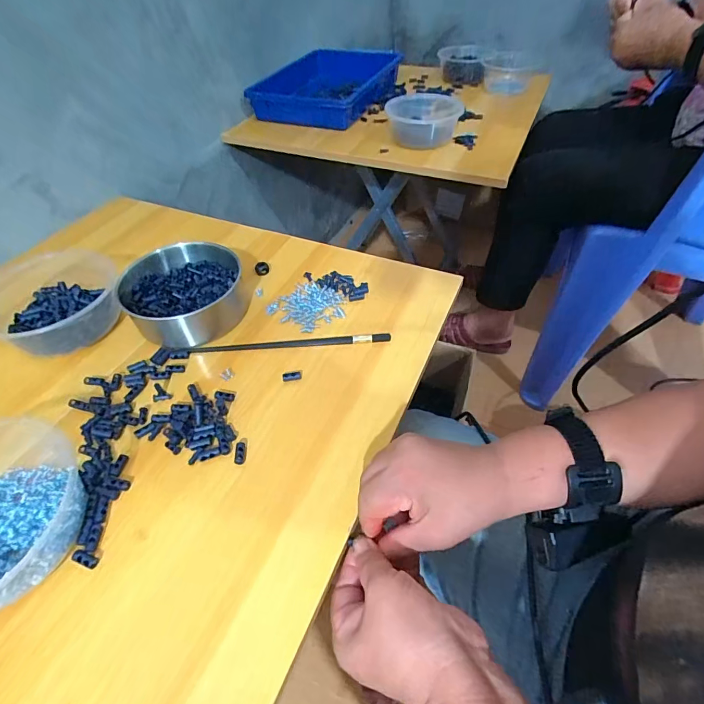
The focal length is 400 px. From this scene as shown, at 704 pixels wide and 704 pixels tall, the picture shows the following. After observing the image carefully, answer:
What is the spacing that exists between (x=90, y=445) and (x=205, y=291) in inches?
7.78

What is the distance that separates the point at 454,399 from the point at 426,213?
1.968 ft

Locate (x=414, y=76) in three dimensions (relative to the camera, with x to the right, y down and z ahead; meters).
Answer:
(0.142, -0.629, 0.919)

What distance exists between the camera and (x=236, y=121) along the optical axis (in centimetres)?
82.3

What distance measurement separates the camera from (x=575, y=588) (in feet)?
1.05

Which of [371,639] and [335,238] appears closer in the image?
[371,639]

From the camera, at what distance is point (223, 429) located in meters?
0.36

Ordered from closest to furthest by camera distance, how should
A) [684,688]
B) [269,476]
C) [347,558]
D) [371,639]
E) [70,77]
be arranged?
1. [684,688]
2. [371,639]
3. [347,558]
4. [269,476]
5. [70,77]

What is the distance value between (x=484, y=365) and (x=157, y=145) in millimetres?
809

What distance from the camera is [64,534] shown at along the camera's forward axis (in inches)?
11.55

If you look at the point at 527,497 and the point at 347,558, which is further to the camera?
the point at 347,558

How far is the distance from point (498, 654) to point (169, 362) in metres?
0.40

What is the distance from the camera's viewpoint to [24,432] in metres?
0.37

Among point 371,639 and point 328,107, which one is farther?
point 328,107

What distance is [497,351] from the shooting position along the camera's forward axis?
1.03m

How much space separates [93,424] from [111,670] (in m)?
0.19

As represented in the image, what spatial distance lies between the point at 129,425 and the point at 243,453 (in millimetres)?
111

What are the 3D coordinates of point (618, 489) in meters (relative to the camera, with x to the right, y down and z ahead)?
(0.177, 0.091, 0.268)

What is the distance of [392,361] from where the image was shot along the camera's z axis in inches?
16.35

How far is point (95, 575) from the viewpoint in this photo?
291mm

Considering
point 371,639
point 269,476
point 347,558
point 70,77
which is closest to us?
point 371,639

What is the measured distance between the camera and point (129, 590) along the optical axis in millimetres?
285

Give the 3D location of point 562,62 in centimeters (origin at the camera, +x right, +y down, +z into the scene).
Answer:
(60.9, -83.8, 116.6)
